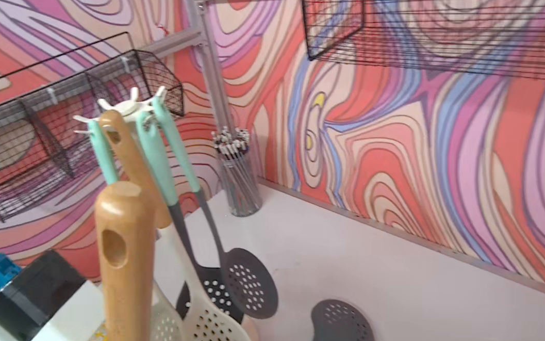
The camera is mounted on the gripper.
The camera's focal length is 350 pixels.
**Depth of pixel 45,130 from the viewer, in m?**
0.628 meters

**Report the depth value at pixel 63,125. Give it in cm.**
65.8 centimeters

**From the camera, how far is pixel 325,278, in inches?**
25.7 inches

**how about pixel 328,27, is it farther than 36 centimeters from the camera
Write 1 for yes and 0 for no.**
1

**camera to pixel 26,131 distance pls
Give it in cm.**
61.0 centimeters

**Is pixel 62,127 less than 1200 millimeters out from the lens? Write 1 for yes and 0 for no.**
1

